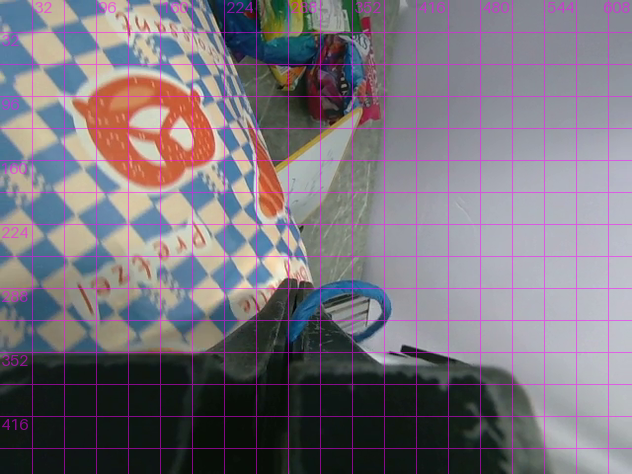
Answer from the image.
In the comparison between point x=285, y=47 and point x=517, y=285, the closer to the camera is point x=285, y=47.
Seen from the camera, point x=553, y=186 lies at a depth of 762 mm.
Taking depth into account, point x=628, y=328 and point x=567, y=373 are 140 mm apart.
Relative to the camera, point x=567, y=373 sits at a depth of 757 mm.
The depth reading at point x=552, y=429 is 776 mm.
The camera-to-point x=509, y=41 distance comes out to 800 mm.
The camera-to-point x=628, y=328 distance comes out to 697 mm.
